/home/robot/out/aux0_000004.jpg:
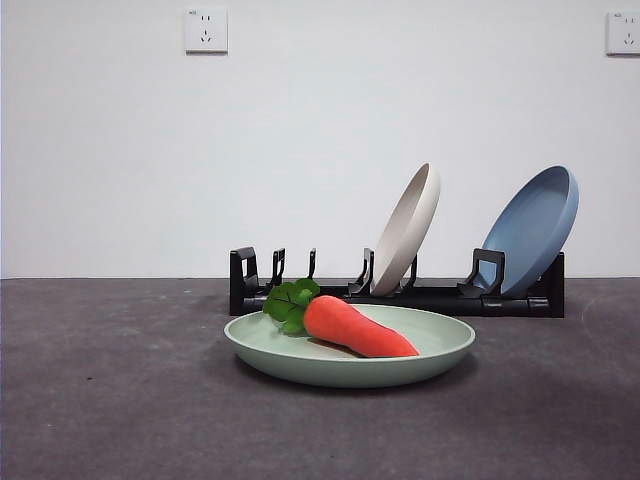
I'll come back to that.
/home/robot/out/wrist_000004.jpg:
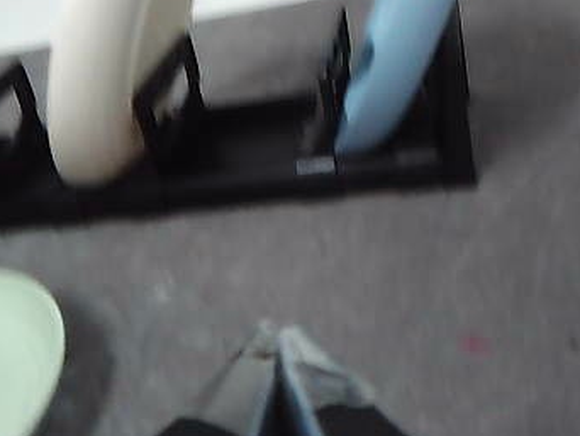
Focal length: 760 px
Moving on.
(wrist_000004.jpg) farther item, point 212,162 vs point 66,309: point 212,162
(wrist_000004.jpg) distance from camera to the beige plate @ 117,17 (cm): 37
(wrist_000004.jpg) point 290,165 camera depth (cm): 43
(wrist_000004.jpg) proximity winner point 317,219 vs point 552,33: point 317,219
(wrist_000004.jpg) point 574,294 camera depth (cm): 32
